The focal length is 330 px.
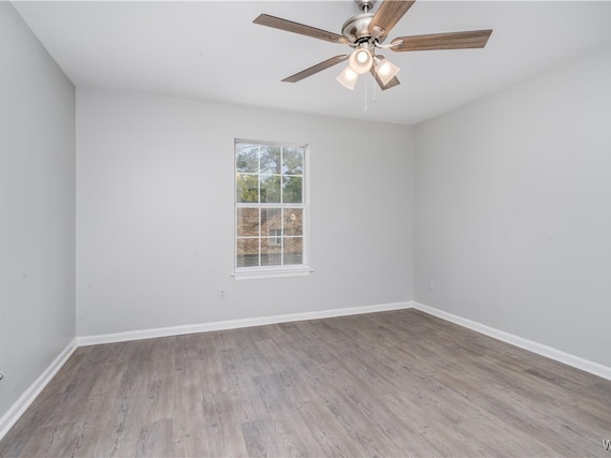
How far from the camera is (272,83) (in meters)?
3.17

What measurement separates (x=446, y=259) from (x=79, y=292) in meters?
4.13

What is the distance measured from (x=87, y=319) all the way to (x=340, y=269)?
2875 millimetres

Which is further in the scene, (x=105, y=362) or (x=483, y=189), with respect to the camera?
(x=483, y=189)

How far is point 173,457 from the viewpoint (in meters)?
1.72

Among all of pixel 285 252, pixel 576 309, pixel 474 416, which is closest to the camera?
pixel 474 416

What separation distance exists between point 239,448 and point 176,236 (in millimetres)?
2386

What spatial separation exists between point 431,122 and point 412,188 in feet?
2.99

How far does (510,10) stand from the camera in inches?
81.4

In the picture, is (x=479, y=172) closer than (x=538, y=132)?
No

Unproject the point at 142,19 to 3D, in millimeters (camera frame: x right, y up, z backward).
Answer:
(-1086, 1394, -2190)

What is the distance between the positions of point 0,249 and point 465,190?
416 centimetres

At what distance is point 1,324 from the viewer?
1.92m

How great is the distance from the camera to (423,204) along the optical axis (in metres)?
4.50

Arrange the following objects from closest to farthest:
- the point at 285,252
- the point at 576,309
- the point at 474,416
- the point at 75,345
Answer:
1. the point at 474,416
2. the point at 576,309
3. the point at 75,345
4. the point at 285,252

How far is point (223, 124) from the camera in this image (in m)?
3.78

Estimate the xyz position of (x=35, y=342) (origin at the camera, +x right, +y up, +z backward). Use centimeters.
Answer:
(-194, -82, -238)

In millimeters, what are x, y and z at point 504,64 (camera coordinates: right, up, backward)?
(1717, 1420, -2806)

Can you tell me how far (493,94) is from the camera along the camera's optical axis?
11.3 ft

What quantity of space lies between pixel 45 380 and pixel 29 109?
199 centimetres

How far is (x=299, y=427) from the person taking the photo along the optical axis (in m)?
1.97

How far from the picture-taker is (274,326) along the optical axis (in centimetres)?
386
